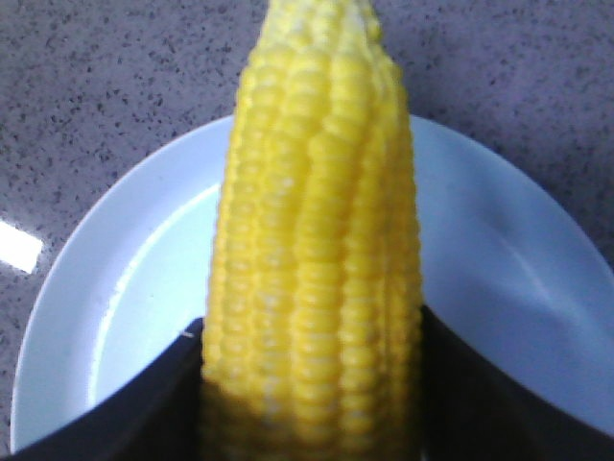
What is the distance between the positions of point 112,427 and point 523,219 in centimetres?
11.7

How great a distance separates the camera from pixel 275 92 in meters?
0.094

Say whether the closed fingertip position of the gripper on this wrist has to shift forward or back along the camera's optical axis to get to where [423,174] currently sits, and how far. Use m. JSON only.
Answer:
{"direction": "forward", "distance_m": 0.030}

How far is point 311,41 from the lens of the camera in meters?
0.095

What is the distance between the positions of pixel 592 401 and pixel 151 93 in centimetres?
18.4

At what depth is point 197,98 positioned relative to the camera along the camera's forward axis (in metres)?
0.186

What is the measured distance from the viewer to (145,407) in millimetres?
75

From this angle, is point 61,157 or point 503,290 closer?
point 503,290

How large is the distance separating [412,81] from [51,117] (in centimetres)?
14.8

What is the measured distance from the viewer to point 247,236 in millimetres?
91

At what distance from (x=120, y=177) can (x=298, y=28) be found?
117mm

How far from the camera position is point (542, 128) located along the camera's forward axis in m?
0.152

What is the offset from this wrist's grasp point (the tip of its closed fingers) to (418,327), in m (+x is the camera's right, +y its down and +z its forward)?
(0.021, -0.009, -0.016)

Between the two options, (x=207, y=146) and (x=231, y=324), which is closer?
(x=231, y=324)

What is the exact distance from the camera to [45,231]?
7.51 inches

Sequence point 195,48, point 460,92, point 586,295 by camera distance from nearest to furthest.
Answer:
1. point 586,295
2. point 460,92
3. point 195,48

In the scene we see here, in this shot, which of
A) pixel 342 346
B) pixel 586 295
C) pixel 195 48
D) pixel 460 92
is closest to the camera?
pixel 342 346

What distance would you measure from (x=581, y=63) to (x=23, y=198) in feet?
0.700

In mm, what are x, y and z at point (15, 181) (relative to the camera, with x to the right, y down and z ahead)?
(-120, -16, 199)

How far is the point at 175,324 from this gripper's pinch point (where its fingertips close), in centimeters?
7.0

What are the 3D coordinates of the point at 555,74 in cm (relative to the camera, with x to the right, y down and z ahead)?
(8.2, -4.7, 15.5)

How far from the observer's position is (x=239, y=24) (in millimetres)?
188

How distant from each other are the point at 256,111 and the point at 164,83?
110 mm

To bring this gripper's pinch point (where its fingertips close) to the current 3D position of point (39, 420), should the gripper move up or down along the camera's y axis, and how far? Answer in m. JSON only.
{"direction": "down", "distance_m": 0.035}

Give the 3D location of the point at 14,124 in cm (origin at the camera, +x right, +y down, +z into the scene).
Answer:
(-12.4, -4.1, 20.4)

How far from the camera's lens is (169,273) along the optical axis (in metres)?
0.171
